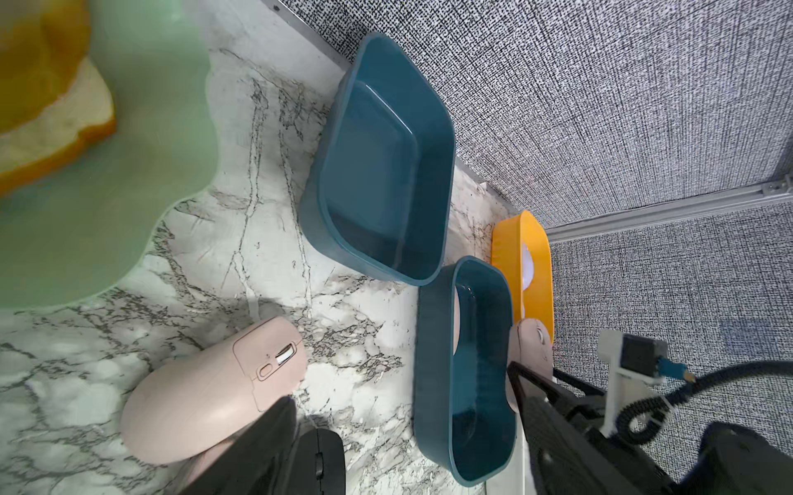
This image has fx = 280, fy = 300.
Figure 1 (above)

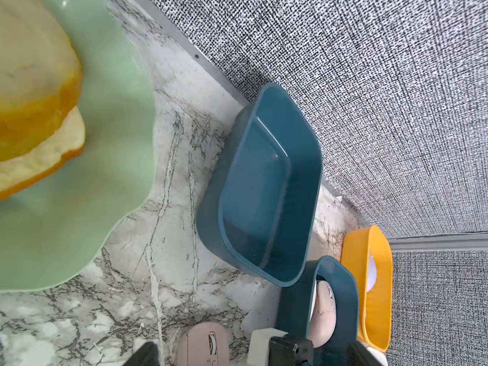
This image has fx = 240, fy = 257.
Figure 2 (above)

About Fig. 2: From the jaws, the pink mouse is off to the right as seen in the photo.
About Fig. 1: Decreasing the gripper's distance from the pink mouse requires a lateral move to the left.
